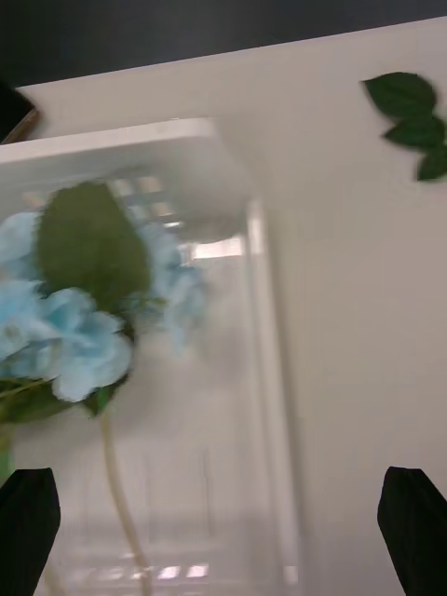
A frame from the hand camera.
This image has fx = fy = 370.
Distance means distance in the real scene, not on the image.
Distance, the point at <396, 139> to the point at <48, 335>? Reply in plain English.
Answer: As the crow flies, the point at <396, 139> to the point at <48, 335> is 35.4 cm.
depth of the point at <48, 335>
Reply in plain English.
Answer: Looking through the camera, the point at <48, 335> is about 22.8 cm away.
is the camera less than 70 cm away from the point at <50, 120>
Reply YES or NO.
Answer: YES
Tell me how far into the scene the point at <396, 139> sits, measured from the camera. Reply in plain English.
Answer: From the lens, the point at <396, 139> is about 35.4 cm away.
Give the depth of the point at <293, 360> relative to the camera. Reply in plain English.
Answer: The camera's distance to the point at <293, 360> comes out to 33.1 cm.
What's the spatial distance between the point at <34, 548> and the point at <387, 321>? Reply in plain English.
Answer: In the real scene, the point at <34, 548> and the point at <387, 321> are separated by 31.2 cm, point to point.
Tell me how far into the scene the point at <387, 321> sits, measured from the camera. Reply in plain English.
Answer: Seen from the camera, the point at <387, 321> lies at a depth of 32.9 cm.
Let me know the depth of the point at <34, 548>. Reply in plain English.
Answer: The camera sees the point at <34, 548> at a depth of 9.1 cm.
